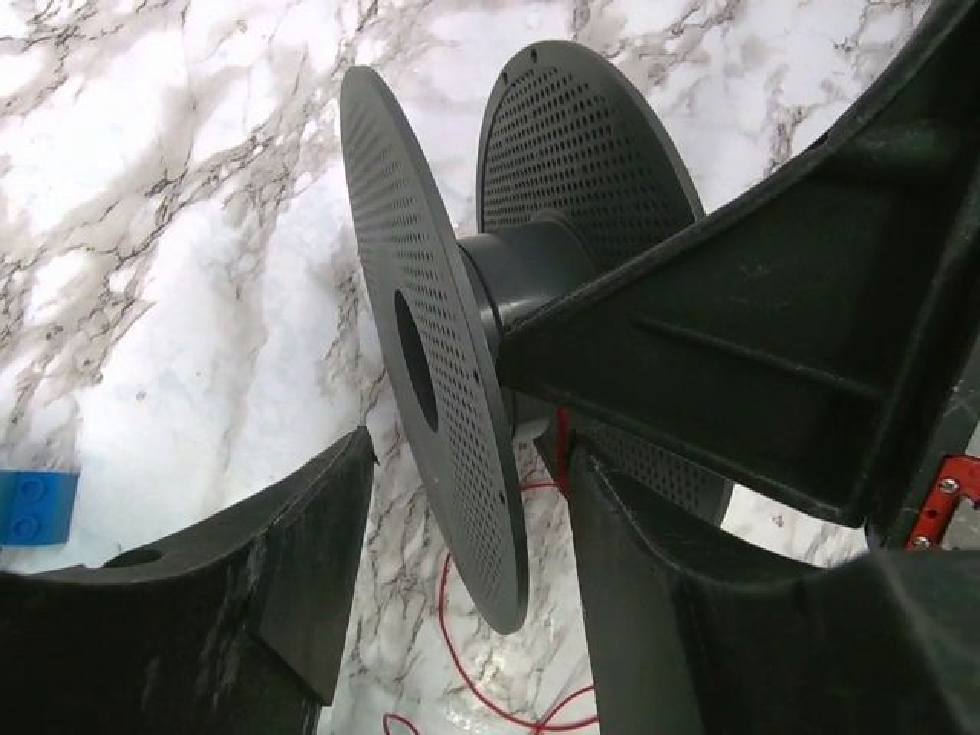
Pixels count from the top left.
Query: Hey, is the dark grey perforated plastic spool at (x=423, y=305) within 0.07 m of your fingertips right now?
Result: Yep
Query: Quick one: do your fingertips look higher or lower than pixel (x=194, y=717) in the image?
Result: Higher
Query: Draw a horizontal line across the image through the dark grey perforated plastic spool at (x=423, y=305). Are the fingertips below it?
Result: Yep
